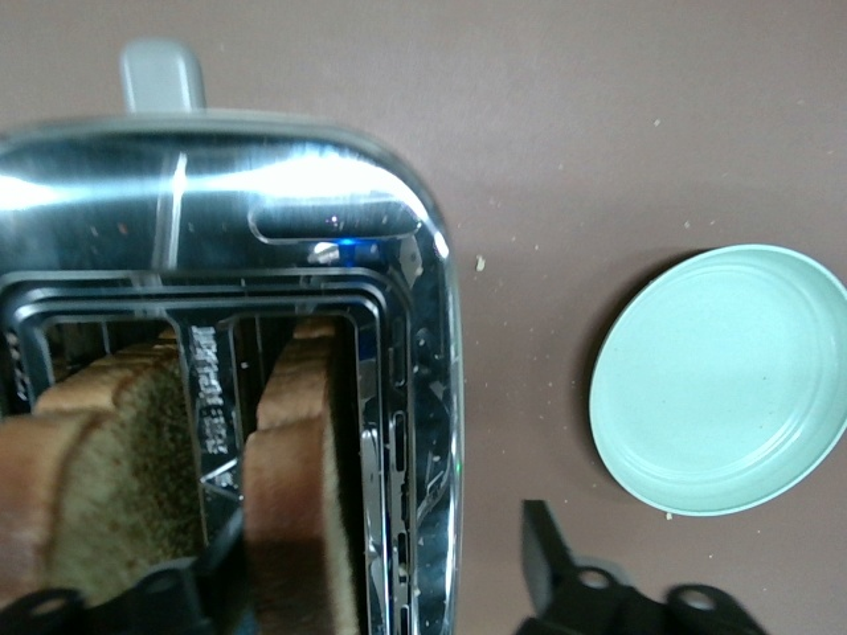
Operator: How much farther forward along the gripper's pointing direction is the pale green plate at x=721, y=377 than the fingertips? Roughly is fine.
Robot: roughly 21 cm
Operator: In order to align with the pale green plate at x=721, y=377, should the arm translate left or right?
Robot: right
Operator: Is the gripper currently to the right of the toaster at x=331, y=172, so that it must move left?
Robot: yes
